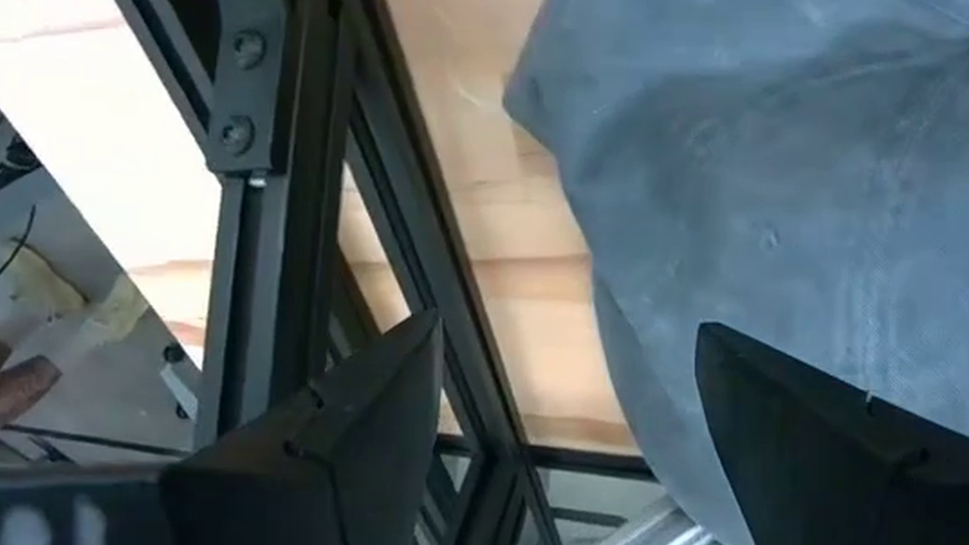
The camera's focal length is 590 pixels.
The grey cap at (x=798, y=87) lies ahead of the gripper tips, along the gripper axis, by 6.1cm.
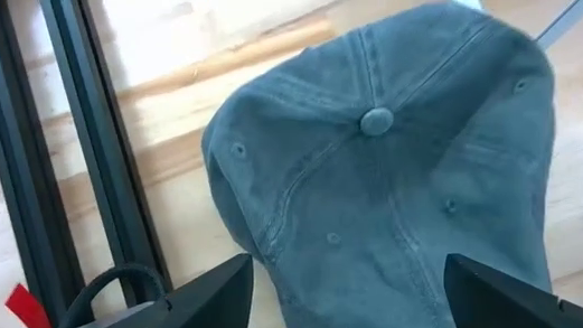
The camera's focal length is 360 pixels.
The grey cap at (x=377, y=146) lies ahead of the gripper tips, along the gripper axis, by 9.3cm.
